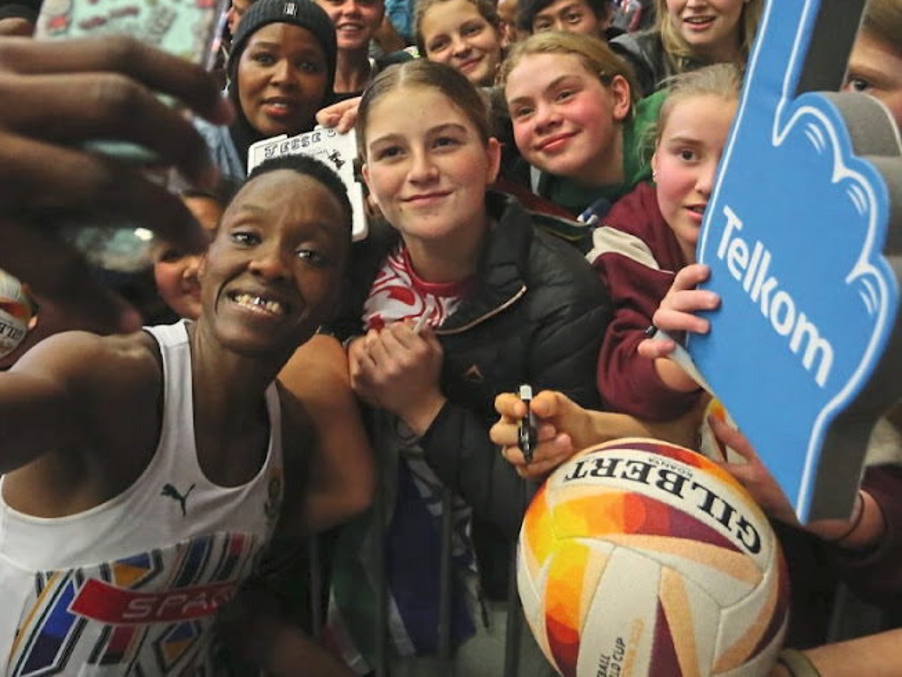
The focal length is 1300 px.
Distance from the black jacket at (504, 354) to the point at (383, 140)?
0.34 metres
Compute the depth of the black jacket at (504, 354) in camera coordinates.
1.69 metres
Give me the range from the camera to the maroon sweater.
1.67 metres
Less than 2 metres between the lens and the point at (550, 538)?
yes
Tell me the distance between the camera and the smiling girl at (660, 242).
1.72 metres
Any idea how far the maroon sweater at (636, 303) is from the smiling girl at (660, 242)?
0.10 metres
